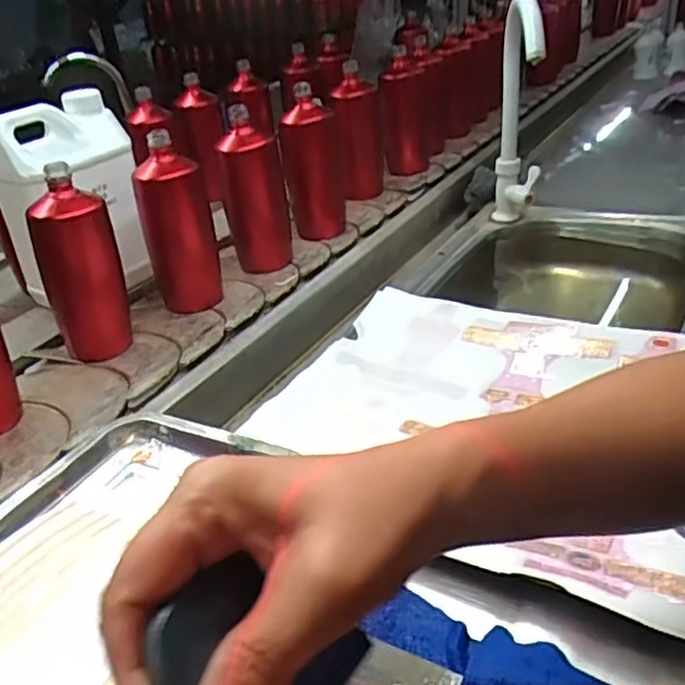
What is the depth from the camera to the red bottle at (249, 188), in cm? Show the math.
Opposite edges: (237, 103), (269, 273)
Real size parallel to the image plane ~ 22.4 cm
Apparent size = sqrt((269 - 237)**2 + (273 - 103)**2) = 173 px
Focal length ~ 670 px
Distance = focal length * real size / apparent size = 670 * 22.4 / 173 = 86.8 cm
